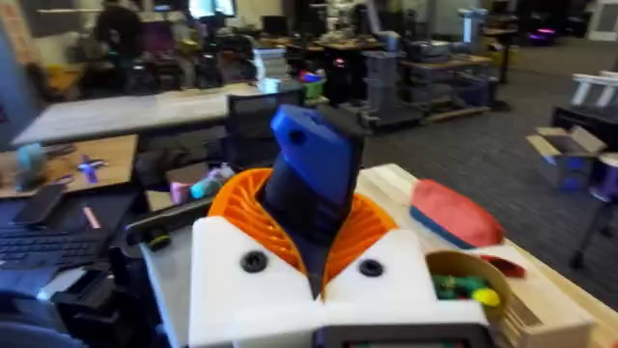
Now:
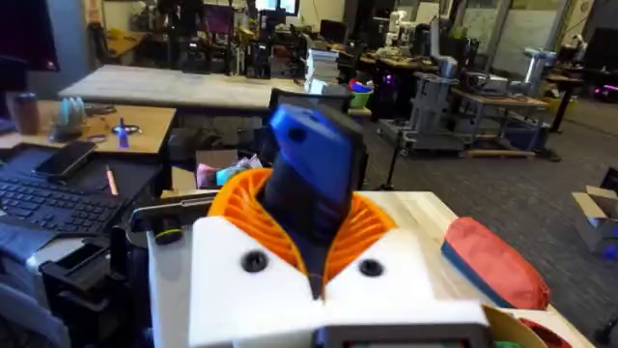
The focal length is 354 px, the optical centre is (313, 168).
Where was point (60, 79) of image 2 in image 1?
[8, 129]
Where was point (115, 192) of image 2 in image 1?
[97, 226]
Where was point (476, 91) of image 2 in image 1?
[422, 59]
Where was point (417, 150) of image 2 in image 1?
[381, 126]
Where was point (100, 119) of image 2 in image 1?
[62, 160]
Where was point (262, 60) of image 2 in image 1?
[210, 69]
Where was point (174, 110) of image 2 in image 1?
[135, 136]
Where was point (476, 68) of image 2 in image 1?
[418, 37]
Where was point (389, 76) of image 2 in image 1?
[339, 60]
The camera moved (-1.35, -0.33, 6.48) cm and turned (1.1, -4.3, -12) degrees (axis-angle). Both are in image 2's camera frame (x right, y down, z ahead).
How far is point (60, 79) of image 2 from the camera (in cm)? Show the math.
In image 1: (8, 129)
Lens distortion: small
Corrected for the turn = (8, 129) rotated by (-1.1, 4.3, 12) degrees = (65, 82)
Parallax in x = 65 − 60 = 5 px, too small to triangulate
Depth ≈ 245.0 cm
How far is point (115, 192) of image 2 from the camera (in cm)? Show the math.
In image 1: (97, 226)
Lens distortion: small
Corrected for the turn = (97, 226) rotated by (-1.1, 4.3, 12) degrees = (124, 189)
Parallax in x = 124 − 115 = 9 px, too small to triangulate
Depth ≈ 81.7 cm
